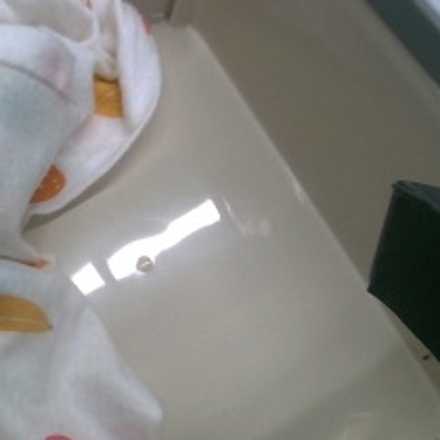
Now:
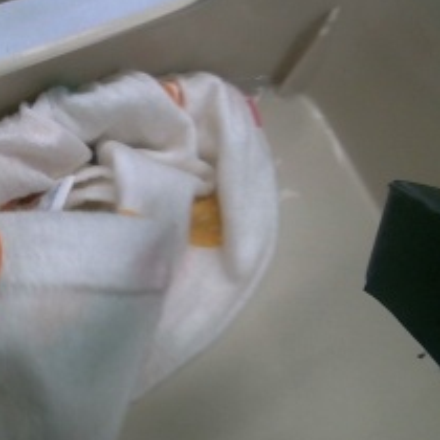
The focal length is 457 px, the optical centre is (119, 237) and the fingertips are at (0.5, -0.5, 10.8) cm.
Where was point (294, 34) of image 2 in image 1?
out of view
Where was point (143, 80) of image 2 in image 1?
out of view
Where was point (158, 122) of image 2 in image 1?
[70, 15]
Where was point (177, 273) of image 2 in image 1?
[89, 131]
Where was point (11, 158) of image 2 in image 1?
out of view
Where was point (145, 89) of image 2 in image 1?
out of view
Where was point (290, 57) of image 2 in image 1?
out of view
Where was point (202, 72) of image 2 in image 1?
out of view
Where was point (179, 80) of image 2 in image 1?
out of view
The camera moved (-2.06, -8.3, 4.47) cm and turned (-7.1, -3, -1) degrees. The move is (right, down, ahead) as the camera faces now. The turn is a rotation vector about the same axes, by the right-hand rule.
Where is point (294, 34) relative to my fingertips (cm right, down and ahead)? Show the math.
Same point in image 1: out of view, so can't triangulate
Depth by eye: about 15.4 cm
Right of the camera = (x - centre x) * depth / focal length = (294 - 119) * 15.4 / 457 = 5.9 cm
Down from the camera = (y - centre y) * depth / focal length = (34 - 237) * 15.4 / 457 = -6.8 cm
Offset = (right, down, depth) - fingertips = (5.9, -6.8, 15.4) - (0.5, -0.5, 10.8) = (5.4, -6.3, 4.6) cm
Between the fingers? no
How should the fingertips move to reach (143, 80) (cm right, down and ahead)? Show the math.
Same point in image 1: out of view, so can't triangulate
Depth by eye: about 13.1 cm
Right of the camera = (x - centre x) * depth / focal length = (143 - 119) * 13.1 / 457 = 0.7 cm
Down from the camera = (y - centre y) * depth / focal length = (80 - 237) * 13.1 / 457 = -4.5 cm
Offset = (right, down, depth) - fingertips = (0.7, -4.5, 13.1) - (0.5, -0.5, 10.8) = (0.2, -4.0, 2.3) cm
Between the fingers? no
